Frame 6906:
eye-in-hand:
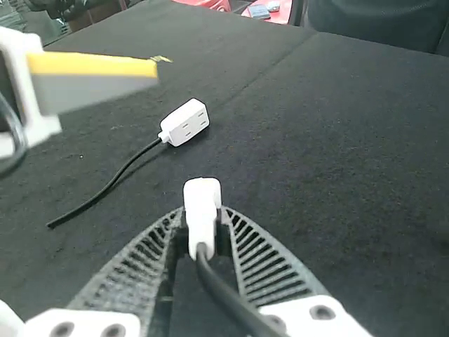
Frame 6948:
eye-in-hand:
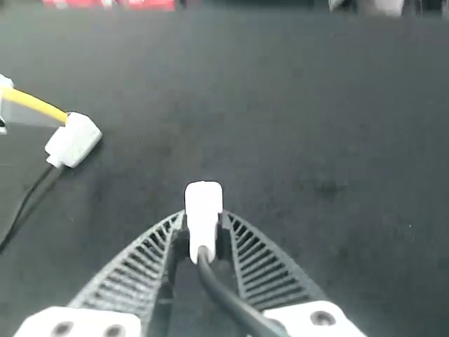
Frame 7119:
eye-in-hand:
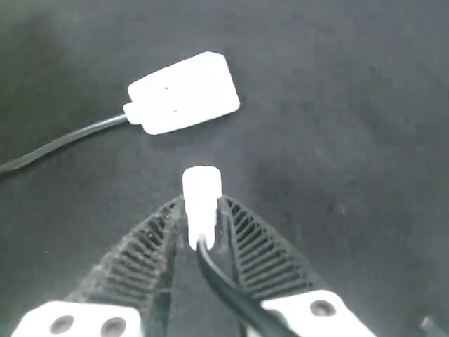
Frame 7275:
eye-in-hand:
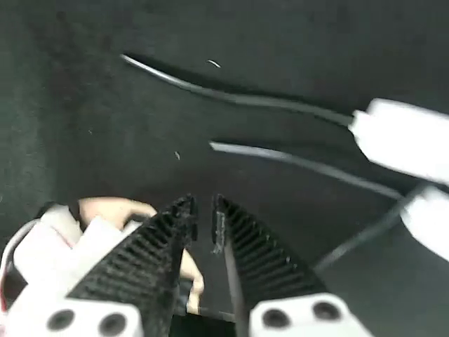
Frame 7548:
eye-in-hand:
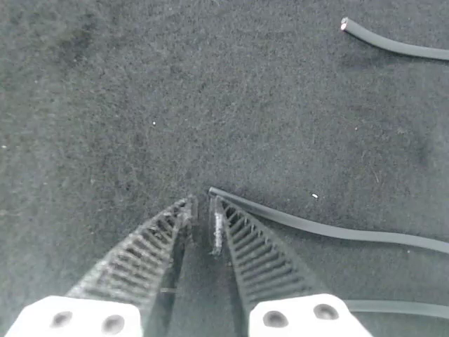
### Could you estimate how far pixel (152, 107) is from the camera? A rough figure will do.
14 centimetres

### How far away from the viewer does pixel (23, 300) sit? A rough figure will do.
13 centimetres

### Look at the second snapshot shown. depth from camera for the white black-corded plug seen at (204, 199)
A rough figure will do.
12 centimetres

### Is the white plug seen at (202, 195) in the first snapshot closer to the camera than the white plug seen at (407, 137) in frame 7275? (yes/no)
yes

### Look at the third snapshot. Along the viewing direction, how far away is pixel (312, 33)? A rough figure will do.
18 centimetres

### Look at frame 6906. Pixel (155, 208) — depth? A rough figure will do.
28 centimetres

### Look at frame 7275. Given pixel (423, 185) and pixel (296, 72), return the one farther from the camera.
pixel (423, 185)

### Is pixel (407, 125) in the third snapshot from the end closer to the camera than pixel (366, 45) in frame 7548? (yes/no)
no

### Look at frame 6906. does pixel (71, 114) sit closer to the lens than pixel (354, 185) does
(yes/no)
no

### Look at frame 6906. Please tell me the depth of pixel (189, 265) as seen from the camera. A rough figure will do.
24 centimetres

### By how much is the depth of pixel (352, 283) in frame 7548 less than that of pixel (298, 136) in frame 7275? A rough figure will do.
3 centimetres

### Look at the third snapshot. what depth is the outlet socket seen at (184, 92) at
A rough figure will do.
17 centimetres

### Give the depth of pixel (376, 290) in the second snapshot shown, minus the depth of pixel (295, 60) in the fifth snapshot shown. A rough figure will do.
4 centimetres

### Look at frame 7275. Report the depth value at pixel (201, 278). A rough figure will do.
25 centimetres

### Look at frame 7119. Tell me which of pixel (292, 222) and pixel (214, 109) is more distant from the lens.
pixel (292, 222)

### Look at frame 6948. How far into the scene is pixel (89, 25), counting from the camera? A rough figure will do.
46 centimetres

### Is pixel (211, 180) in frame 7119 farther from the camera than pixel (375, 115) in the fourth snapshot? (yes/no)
no

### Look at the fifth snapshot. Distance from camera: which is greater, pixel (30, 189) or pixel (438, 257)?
pixel (438, 257)

